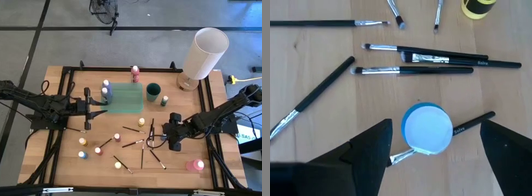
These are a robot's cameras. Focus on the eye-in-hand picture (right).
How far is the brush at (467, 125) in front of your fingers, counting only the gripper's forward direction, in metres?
That'd be 0.07 metres.
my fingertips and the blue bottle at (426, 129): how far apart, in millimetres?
About 14 millimetres.
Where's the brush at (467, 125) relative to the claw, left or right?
Easy: right.
